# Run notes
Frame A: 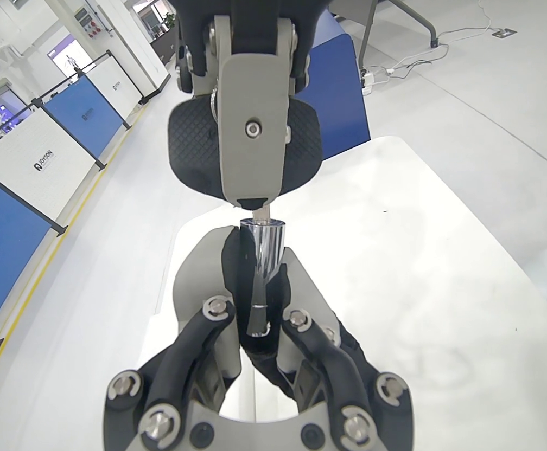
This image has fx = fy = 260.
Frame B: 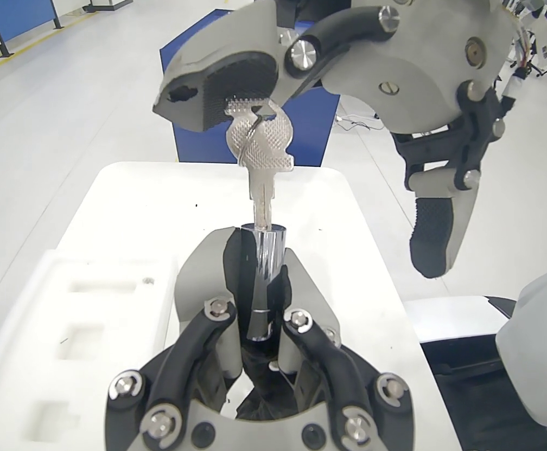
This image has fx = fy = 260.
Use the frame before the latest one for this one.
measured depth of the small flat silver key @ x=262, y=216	0.4 feet.
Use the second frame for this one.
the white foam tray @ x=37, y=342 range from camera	0.9 feet.
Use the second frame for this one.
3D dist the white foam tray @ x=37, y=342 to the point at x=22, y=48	15.4 feet.
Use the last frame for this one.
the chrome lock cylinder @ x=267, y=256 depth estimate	0.4 feet.
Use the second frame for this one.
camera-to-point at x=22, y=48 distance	10.1 feet.
